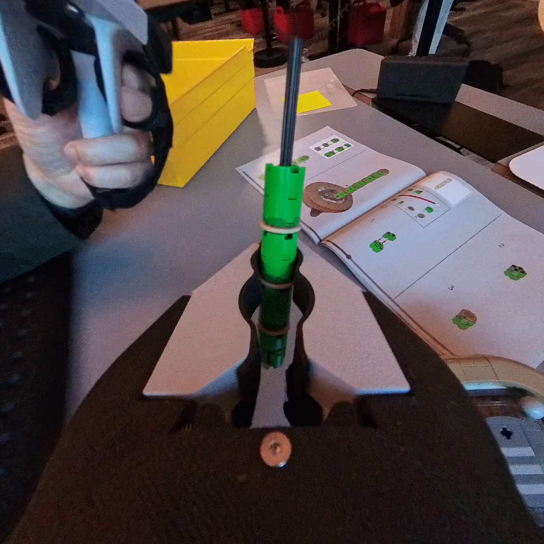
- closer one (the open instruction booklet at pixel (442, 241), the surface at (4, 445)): surface at (4, 445)
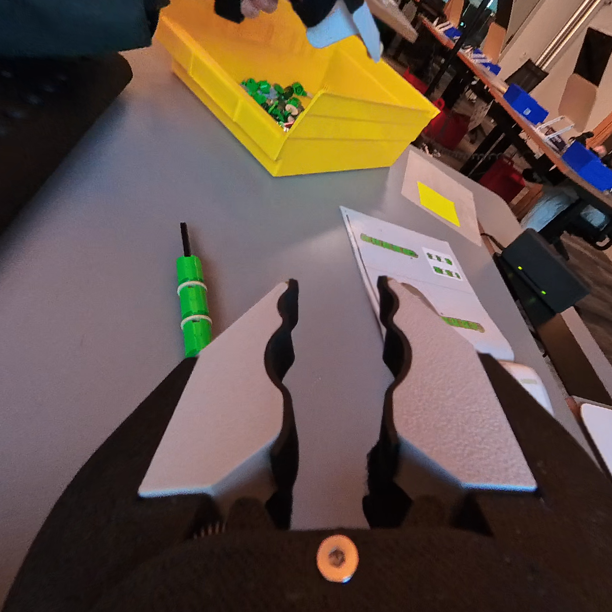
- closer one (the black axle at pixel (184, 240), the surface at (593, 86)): black axle at pixel (184, 240)
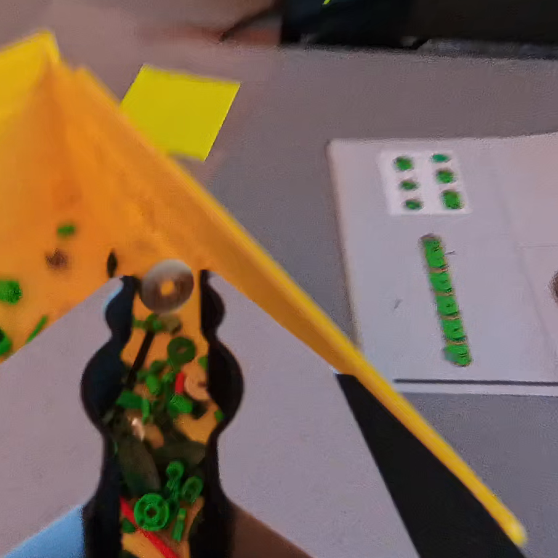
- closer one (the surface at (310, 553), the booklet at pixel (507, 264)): surface at (310, 553)
